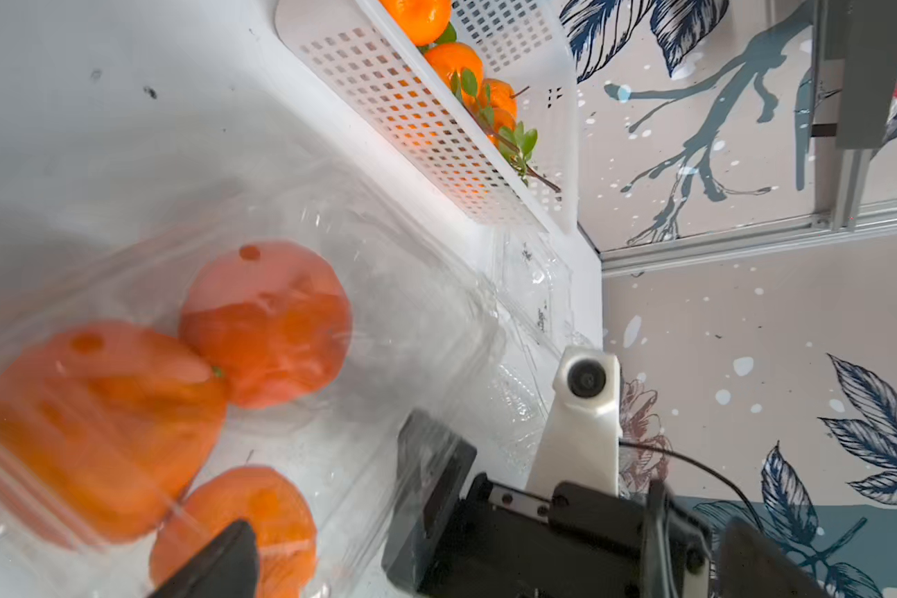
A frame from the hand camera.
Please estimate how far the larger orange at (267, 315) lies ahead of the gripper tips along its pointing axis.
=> approximately 4.5in
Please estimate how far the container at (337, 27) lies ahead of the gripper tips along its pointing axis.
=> approximately 10.0in
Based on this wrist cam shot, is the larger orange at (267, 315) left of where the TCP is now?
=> yes
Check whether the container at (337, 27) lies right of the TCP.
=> no
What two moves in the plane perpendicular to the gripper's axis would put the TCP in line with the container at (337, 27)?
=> 3.5in left / 3.3in up
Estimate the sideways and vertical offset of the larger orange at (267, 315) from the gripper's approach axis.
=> 3.8in left / 0.8in down
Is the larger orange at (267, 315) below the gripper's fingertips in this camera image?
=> no
